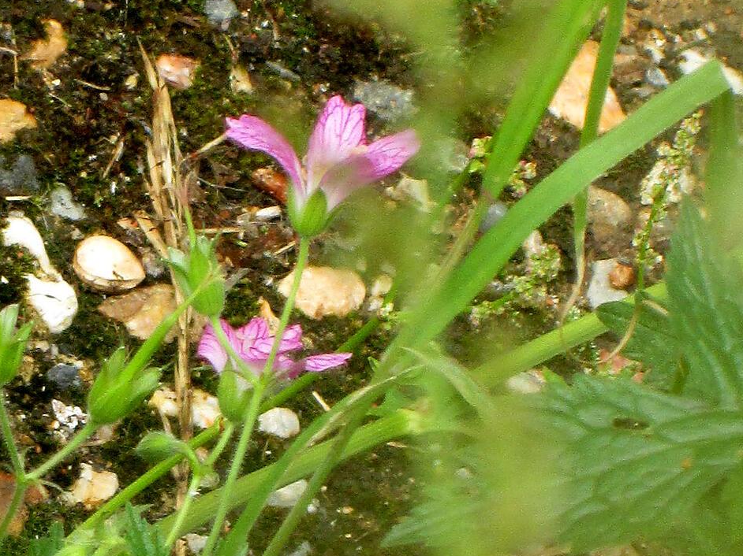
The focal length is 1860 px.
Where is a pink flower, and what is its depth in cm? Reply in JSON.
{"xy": [328, 153], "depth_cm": 29.8}
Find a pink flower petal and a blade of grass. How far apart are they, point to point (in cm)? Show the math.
Pink flower petal: at (368, 165), depth: about 29.4 cm
Blade of grass: at (559, 198), depth: about 24.7 cm
Difference in the image plane: about 2.5 cm
Depth difference = 29.4 - 24.7 = 4.7 cm
Distance = sqrt(difference in the image plane^2 + depth difference^2) = sqrt(2.5^2 + 4.7^2) = 5.3 cm
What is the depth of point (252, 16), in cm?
43.4
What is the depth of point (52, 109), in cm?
41.0
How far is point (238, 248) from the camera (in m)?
0.407
